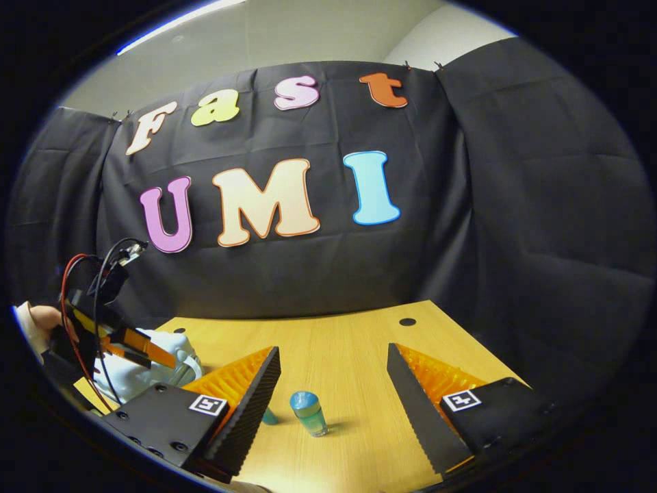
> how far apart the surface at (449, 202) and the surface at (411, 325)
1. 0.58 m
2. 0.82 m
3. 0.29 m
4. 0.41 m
1
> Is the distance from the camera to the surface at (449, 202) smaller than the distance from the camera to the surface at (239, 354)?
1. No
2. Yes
1
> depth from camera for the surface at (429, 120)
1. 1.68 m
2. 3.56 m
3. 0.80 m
3
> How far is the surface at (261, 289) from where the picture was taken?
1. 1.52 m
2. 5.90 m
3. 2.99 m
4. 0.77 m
4
